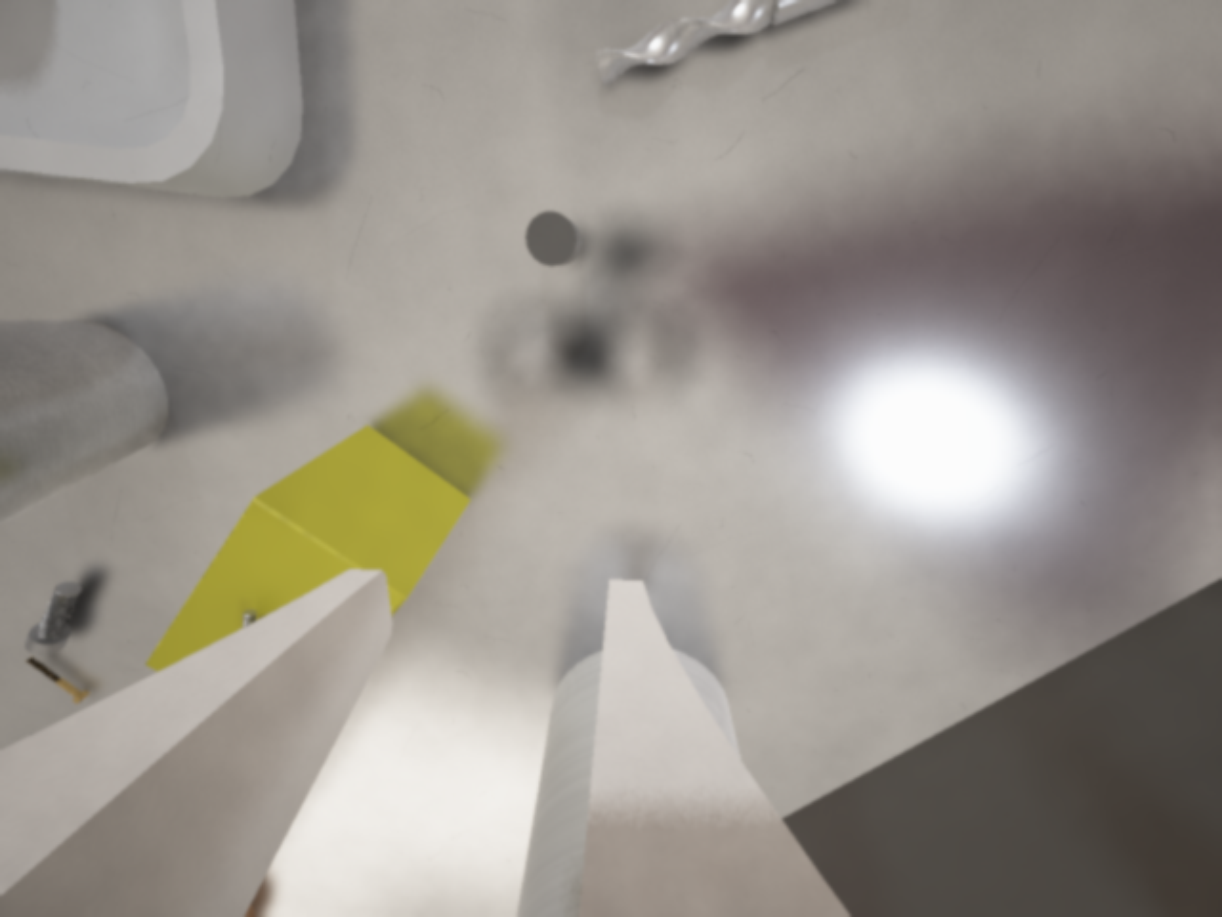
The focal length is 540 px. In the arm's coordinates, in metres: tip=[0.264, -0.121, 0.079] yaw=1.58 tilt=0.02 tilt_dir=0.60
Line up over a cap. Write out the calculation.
Cap: pixel (552, 239)
Spot straight below the gripper: (555, 450)
Error right in the image ~ 0.002 m
Error up in the image ~ 0.070 m
Image right, in the arm's axes = (cos(yaw), sin(yaw)) = (cos(1.58), sin(1.58)) = (-0.009, 1.000)
Image up, in the arm's axes = (-sin(yaw), cos(yaw)) = (-1.000, -0.009)
Move = error right * image right + error up * image up = 0.002 * (-0.009, 1.000) + 0.070 * (-1.000, -0.009) = (-0.070, 0.001) m
New position = tip + move = (0.264, -0.121) + (-0.070, 0.001) = (0.194, -0.120) m
Length of the move = sqrt((-0.070)**2 + 0.001**2) = 0.070 m
Lined up to begin with (within 0.02 m)? 0.070 >= 0.02, so no
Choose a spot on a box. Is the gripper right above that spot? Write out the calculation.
Box: pixel (319, 539)
Spot straight below the gripper: (555, 450)
Error right in the image ~ -0.053 m
Error up in the image ~ -0.005 m
Image right, in the arm's axes = (cos(yaw), sin(yaw)) = (cos(1.58), sin(1.58)) = (-0.009, 1.000)
Image up, in the arm's axes = (-sin(yaw), cos(yaw)) = (-1.000, -0.009)
Move = error right * image right + error up * image up = -0.053 * (-0.009, 1.000) + (-0.005) * (-1.000, -0.009) = (0.005, -0.053) m
New position = tip + move = (0.264, -0.121) + (0.005, -0.053) = (0.269, -0.174) m
Length of the move = sqrt(0.005**2 + (-0.053)**2) = 0.053 m
Lined up (within 0.02 m)? 0.053 >= 0.02, so no
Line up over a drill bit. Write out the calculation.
Drill bit: pixel (695, 33)
Spot straight below the gripper: (555, 450)
Error right in the image ~ 0.040 m
Error up in the image ~ 0.124 m
Image right, in the arm's axes = (cos(yaw), sin(yaw)) = (cos(1.58), sin(1.58)) = (-0.009, 1.000)
Image up, in the arm's axes = (-sin(yaw), cos(yaw)) = (-1.000, -0.009)
Move = error right * image right + error up * image up = 0.040 * (-0.009, 1.000) + 0.124 * (-1.000, -0.009) = (-0.124, 0.039) m
New position = tip + move = (0.264, -0.121) + (-0.124, 0.039) = (0.140, -0.082) m
Length of the move = sqrt((-0.124)**2 + 0.039**2) = 0.130 m
Lined up to begin with (within 0.02 m)? 0.130 >= 0.02, so no
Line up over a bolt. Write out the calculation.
Bolt: pixel (54, 621)
Spot straight below the gripper: (555, 450)
Error right in the image ~ -0.203 m
Error up in the image ~ -0.077 m
Image right, in the arm's axes = (cos(yaw), sin(yaw)) = (cos(1.58), sin(1.58)) = (-0.009, 1.000)
Image up, in the arm's axes = (-sin(yaw), cos(yaw)) = (-1.000, -0.009)
Move = error right * image right + error up * image up = -0.203 * (-0.009, 1.000) + (-0.077) * (-1.000, -0.009) = (0.079, -0.202) m
New position = tip + move = (0.264, -0.121) + (0.079, -0.202) = (0.343, -0.323) m
Length of the move = sqrt(0.079**2 + (-0.202)**2) = 0.217 m
Lined up to begin with (within 0.02 m)? 0.217 >= 0.02, so no
